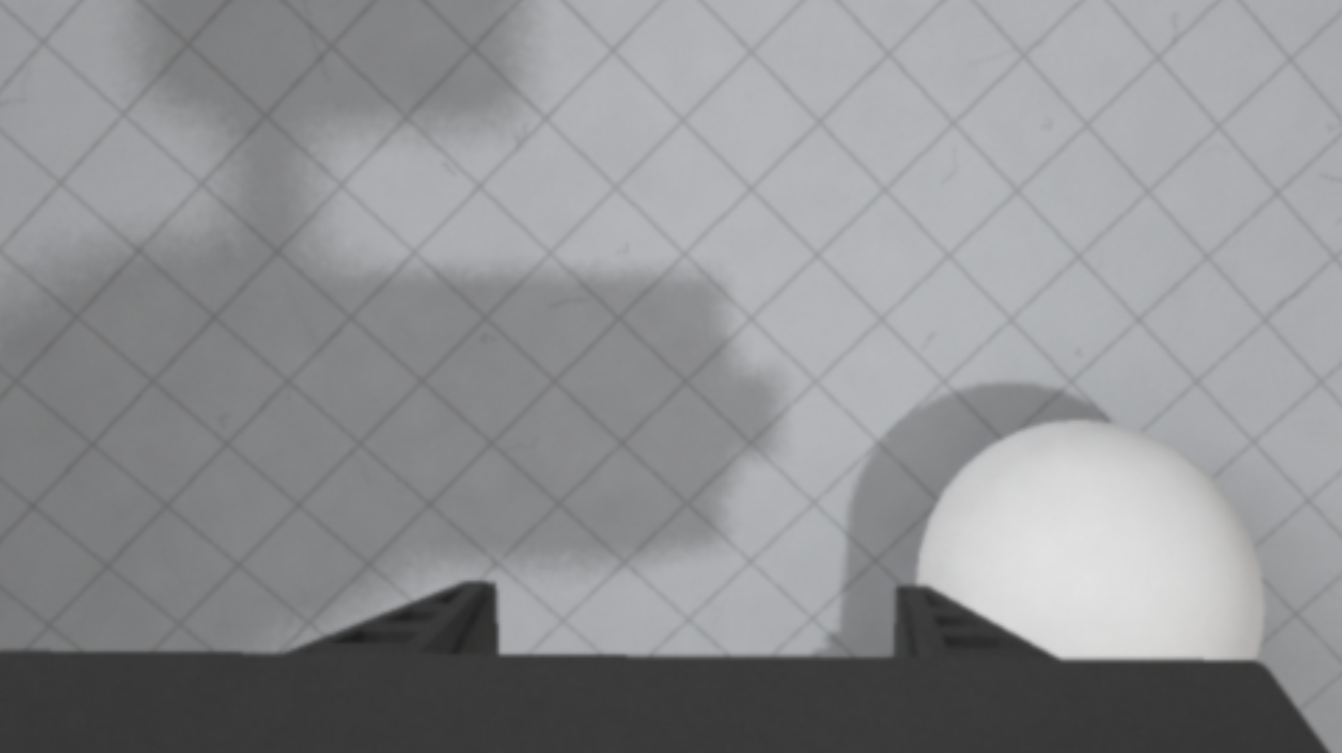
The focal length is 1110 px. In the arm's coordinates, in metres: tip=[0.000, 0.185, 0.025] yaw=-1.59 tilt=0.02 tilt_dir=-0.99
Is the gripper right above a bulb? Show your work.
Bulb: at (1098, 548)
Where the gripper would land: (726, 390)
Error right in the image ~ 0.058 m
Error up in the image ~ -0.008 m
Image right, in the arm's axes = (cos(yaw), sin(yaw)) = (cos(-1.59), sin(-1.59)) = (-0.019, -1.000)
Image up, in the arm's axes = (-sin(yaw), cos(yaw)) = (1.000, -0.019)
Move = error right * image right + error up * image up = 0.058 * (-0.019, -1.000) + (-0.008) * (1.000, -0.019) = (-0.009, -0.058) m
Goal = tip + move = (0.000, 0.185) + (-0.009, -0.058) = (-0.009, 0.127) m
Length of the move = sqrt((-0.009)**2 + (-0.058)**2) = 0.059 m
Lined up (within 0.02 m)? 0.059 >= 0.02, so no
